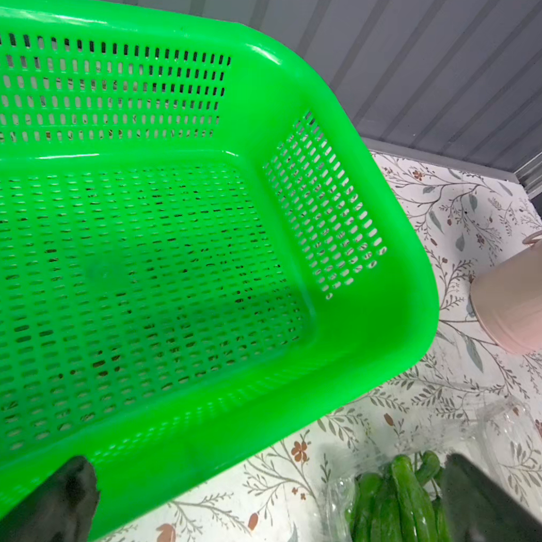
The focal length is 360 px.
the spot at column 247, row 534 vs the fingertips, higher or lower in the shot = lower
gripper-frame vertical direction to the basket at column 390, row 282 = down
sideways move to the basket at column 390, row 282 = 3.5 in to the right
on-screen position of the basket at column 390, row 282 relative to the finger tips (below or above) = above
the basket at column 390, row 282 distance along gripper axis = 6.1 in
